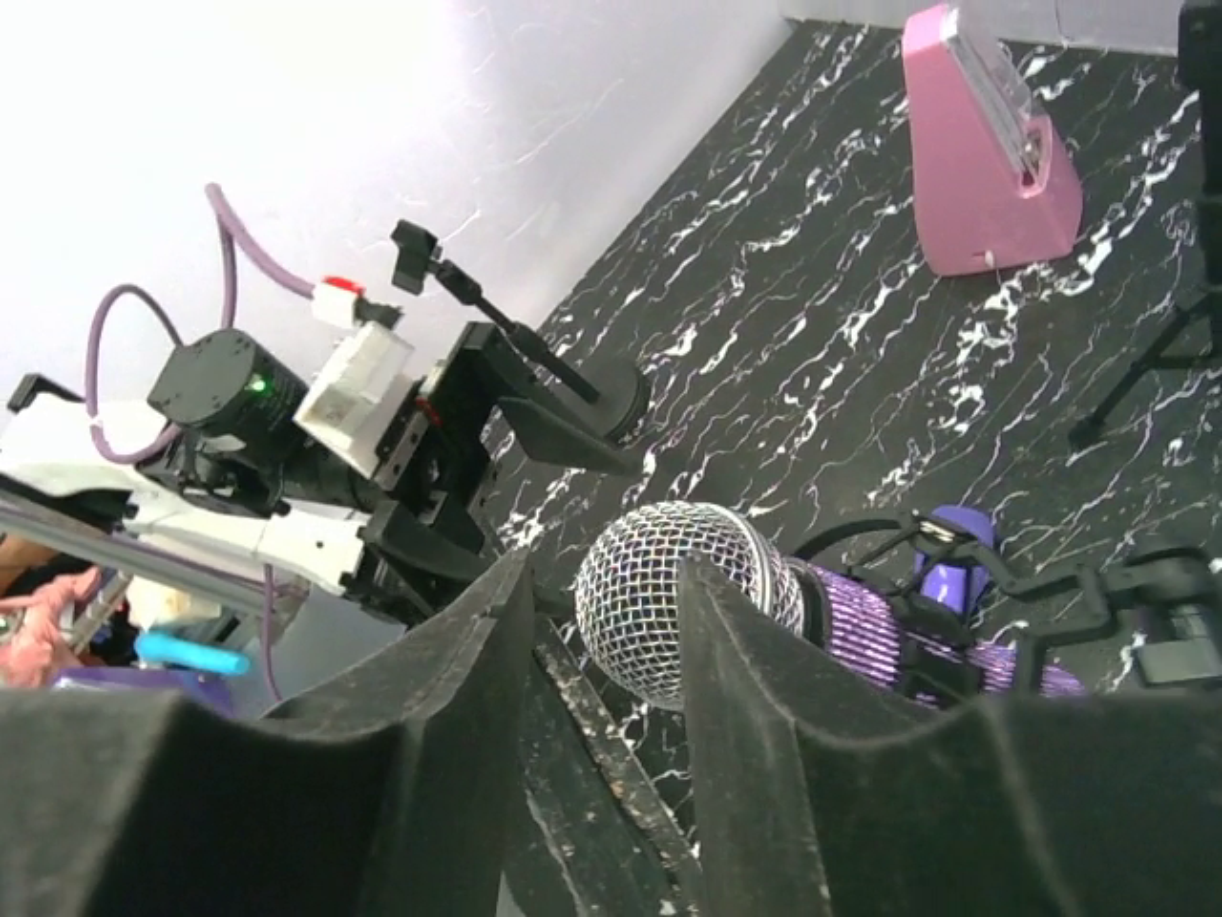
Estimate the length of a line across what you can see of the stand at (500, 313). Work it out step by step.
Real size ≈ 29.5 cm
Endpoints: (392, 234), (640, 416)
Apparent size = √((640 − 392)² + (416 − 234)²) = 308 px
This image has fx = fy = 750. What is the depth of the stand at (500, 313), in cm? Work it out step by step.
Depth = focal length × real size ÷ apparent size = 750 × 29.5 ÷ 308 = 71.8 cm
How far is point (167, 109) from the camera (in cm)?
72.3
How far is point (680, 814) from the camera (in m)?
0.554
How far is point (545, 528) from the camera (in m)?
0.790
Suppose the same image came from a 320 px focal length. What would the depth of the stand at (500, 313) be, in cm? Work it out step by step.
Depth = focal length × real size ÷ apparent size = 320 × 29.5 ÷ 308 = 30.6 cm
